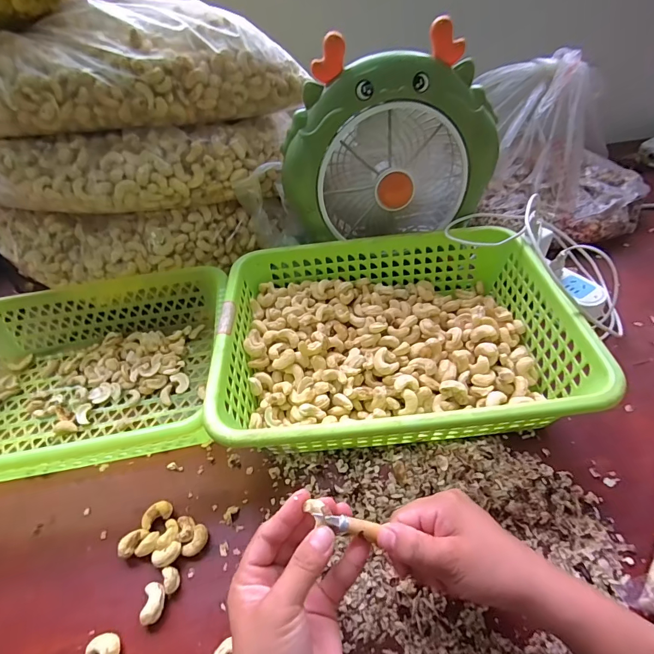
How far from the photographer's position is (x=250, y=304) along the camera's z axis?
1.497 ft

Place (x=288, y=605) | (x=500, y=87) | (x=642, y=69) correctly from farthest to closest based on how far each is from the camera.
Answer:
(x=642, y=69) → (x=500, y=87) → (x=288, y=605)

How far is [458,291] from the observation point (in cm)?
50.2

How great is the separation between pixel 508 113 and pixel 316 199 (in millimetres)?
361

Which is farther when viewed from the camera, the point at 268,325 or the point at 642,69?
the point at 642,69

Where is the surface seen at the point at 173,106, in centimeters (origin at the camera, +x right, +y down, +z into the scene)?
(-17.4, -25.0, 42.8)

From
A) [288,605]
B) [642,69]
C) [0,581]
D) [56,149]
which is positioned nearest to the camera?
[288,605]

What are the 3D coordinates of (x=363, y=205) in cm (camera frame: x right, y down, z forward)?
(5.6, -18.9, 58.4)

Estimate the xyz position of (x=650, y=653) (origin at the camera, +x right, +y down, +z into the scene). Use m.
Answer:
(0.179, 0.181, 0.210)

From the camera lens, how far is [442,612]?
28.6 cm

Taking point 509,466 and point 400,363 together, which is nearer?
point 509,466

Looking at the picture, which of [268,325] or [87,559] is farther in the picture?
[268,325]

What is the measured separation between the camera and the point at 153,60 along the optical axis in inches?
15.86

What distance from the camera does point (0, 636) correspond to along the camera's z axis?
0.975 feet

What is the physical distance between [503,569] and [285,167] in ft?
1.441

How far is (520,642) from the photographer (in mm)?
271

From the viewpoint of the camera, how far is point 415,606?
287 millimetres

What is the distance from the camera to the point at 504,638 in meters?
0.273

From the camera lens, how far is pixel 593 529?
12.10 inches

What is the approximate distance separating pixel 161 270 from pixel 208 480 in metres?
0.271

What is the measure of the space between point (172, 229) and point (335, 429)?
35.8cm

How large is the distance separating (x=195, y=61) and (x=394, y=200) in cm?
27.1

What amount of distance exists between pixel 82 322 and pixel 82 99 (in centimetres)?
26.3
